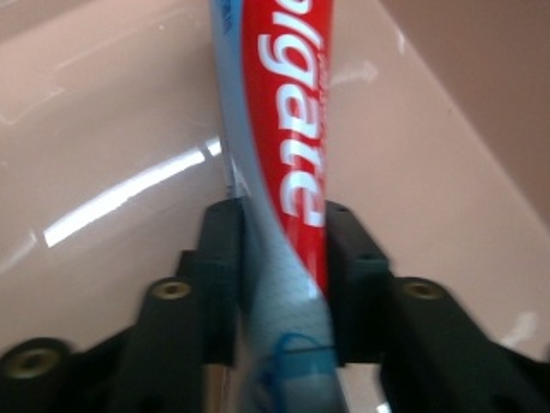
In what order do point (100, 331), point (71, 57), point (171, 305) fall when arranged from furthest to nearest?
point (71, 57), point (100, 331), point (171, 305)

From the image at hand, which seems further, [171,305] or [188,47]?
[188,47]

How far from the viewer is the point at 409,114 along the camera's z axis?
18.5cm

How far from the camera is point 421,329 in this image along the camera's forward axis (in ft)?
0.208

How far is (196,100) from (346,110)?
7.2 centimetres

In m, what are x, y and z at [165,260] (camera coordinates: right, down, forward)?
(-0.047, 0.023, 0.156)

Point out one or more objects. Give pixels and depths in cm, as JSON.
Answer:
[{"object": "toothpaste tube", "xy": [286, 145], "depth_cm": 8.3}]

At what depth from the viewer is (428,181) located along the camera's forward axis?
178 mm

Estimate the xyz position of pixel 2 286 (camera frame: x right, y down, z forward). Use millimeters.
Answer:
(-116, 34, 148)

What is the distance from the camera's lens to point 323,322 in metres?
0.079

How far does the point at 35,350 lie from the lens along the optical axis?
0.192ft

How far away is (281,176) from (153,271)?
9.6cm

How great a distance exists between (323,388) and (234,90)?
67mm

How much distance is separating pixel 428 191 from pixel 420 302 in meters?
0.118

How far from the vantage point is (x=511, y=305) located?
0.170m

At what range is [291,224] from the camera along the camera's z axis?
8.2 centimetres

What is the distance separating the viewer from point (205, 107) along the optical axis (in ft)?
0.572

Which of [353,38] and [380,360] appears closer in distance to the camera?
[380,360]
